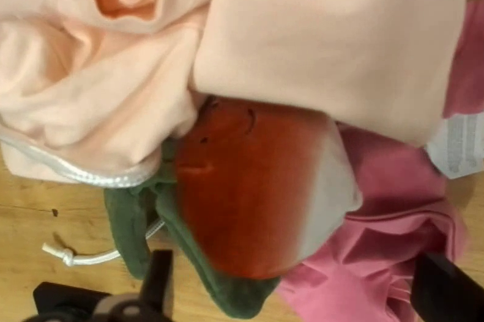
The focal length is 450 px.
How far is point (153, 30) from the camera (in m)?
0.14
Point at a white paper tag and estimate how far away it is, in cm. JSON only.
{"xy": [457, 148], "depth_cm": 19.5}
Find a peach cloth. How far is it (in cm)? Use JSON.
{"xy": [338, 47], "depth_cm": 13.4}
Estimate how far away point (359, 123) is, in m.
0.14
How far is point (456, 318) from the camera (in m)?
0.13
